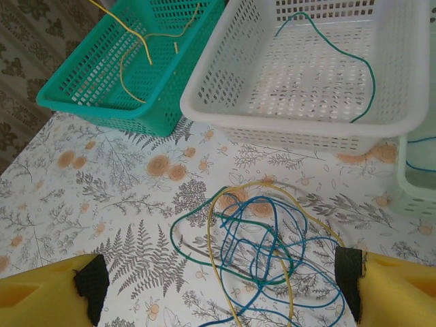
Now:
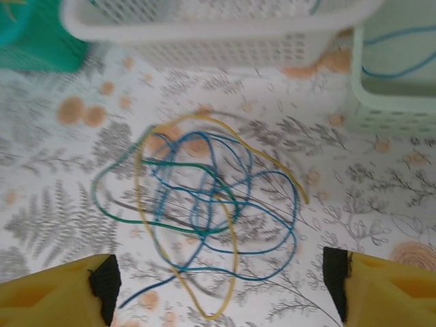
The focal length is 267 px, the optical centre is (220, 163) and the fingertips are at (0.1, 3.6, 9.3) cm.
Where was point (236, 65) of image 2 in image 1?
[299, 147]
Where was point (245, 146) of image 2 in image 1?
[303, 214]
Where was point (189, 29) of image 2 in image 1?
[274, 124]
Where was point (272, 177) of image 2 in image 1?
[324, 243]
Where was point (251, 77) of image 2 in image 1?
[309, 158]
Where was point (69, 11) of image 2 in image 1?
[185, 101]
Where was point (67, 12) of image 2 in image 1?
[183, 101]
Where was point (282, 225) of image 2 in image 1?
[332, 287]
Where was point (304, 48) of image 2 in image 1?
[358, 143]
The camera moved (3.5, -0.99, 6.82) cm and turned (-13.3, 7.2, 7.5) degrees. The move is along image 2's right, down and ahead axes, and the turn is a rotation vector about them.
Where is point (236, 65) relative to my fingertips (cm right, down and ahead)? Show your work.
Match in image 1: (299, 147)
Lens distortion: small
Without the rotation = (299, 147) rotated by (13.3, -7.2, -7.5) degrees = (259, 76)
Shift in x = 259 - 236 = 23 px
Pixels from centre = 259 - 220 = 39 px
Depth = (focal length * move right - pixels from centre * move ahead) / shift = (267 * 3.5 - 39 * 6.82) / 23 = (934.5 - 265.98) / 23 = 668.52 / 23 = 29.1 cm
Right of the camera = (x - centre x) * depth / focal length = (236 - 220) * 29.1 / 267 = 1.7 cm
Down from the camera = (y - centre y) * depth / focal length = (65 - 163) * 29.1 / 267 = -10.7 cm
Offset = (right, down, depth) - fingertips = (1.7, -10.7, 29.1) - (0.1, 3.6, 9.3) = (1.6, -14.3, 19.8) cm
Between the fingers? no
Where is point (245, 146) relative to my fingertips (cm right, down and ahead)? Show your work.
Match in image 1: (303, 214)
Lens distortion: small, but the shift is too small to rely on once the turn is undone
Estimated depth ≈ 27.3 cm
Right of the camera = (x - centre x) * depth / focal length = (245 - 220) * 27.3 / 267 = 2.6 cm
Down from the camera = (y - centre y) * depth / focal length = (146 - 163) * 27.3 / 267 = -1.7 cm
Offset = (right, down, depth) - fingertips = (2.6, -1.7, 27.3) - (0.1, 3.6, 9.3) = (2.5, -5.3, 18.0) cm
Between the fingers? no
